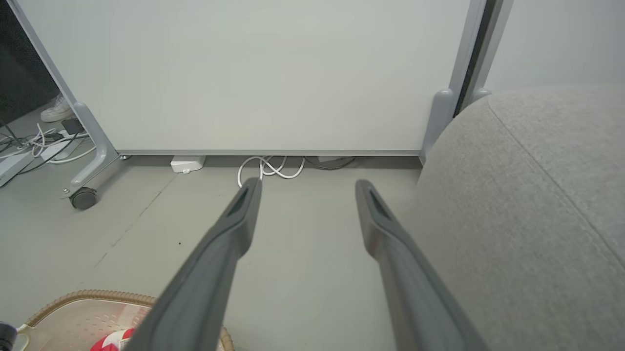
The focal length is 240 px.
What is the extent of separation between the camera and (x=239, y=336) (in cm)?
39.3

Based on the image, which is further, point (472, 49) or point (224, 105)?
point (224, 105)

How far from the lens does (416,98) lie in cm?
53.5

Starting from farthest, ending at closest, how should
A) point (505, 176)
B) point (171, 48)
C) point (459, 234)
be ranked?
point (171, 48)
point (459, 234)
point (505, 176)

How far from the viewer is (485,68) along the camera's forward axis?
479 mm

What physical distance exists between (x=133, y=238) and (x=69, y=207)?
29.9cm

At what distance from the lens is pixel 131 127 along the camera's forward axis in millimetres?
684

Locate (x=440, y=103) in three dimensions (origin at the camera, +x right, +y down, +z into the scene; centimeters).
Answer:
(29.4, -16.2, 53.1)

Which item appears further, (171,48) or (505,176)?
(171,48)

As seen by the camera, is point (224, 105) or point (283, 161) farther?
point (283, 161)

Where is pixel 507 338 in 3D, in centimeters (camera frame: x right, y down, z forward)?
(12.5, 10.3, 14.2)

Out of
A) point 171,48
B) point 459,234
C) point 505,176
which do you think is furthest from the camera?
point 171,48

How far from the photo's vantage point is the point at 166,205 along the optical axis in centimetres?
64.6

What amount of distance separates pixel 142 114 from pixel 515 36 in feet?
2.904

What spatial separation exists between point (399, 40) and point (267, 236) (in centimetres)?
49.7

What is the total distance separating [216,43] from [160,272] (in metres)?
0.500

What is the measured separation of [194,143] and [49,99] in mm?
1255

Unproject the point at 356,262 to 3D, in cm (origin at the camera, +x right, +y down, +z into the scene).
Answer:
(9.4, 17.7, 48.3)

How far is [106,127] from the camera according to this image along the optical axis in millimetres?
693

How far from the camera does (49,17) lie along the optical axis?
1.648 feet

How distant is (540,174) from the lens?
165 millimetres

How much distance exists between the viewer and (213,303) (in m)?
0.063

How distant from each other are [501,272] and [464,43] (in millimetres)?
470
